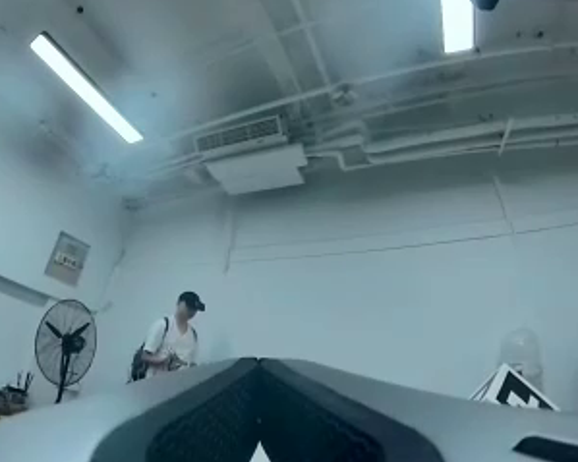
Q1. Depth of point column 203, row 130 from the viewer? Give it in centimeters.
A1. 286

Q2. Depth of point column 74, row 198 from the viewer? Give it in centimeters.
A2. 310

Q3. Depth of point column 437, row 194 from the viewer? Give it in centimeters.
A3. 256

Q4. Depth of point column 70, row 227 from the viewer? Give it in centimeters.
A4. 305

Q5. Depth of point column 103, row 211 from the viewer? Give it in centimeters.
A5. 353

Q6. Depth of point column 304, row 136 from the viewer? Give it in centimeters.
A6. 264

